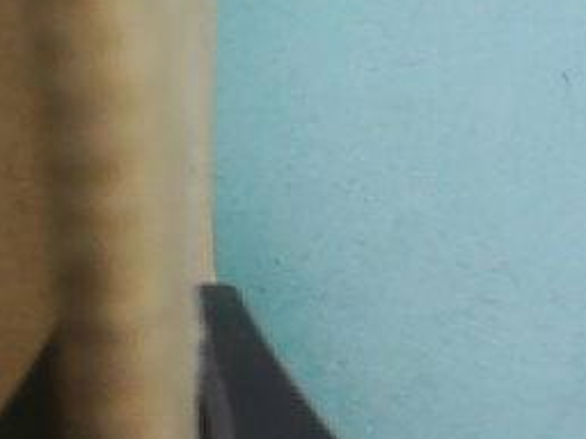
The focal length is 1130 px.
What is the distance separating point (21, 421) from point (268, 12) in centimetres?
30.9

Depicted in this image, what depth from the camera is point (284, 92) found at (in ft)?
1.243

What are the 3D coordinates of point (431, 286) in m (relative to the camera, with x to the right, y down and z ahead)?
(0.042, 0.020, 0.362)

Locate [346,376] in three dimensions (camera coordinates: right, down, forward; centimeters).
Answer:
(1.5, 4.6, 35.6)

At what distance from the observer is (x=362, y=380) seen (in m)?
0.355

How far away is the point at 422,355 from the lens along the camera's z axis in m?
0.357

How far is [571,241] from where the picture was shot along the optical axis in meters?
0.367

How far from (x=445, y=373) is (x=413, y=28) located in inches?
4.45

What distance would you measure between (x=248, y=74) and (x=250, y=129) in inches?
0.77

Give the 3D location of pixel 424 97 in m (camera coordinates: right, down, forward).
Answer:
(0.043, -0.040, 0.378)

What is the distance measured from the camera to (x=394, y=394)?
0.354 m

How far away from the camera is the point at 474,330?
1.178ft

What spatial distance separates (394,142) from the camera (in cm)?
37.5

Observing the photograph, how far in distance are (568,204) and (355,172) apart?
6.5 cm

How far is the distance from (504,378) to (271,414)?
269 millimetres

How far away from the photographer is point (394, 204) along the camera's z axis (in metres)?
0.369

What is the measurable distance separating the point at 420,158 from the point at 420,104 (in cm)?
1.9

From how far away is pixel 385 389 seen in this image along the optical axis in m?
0.355
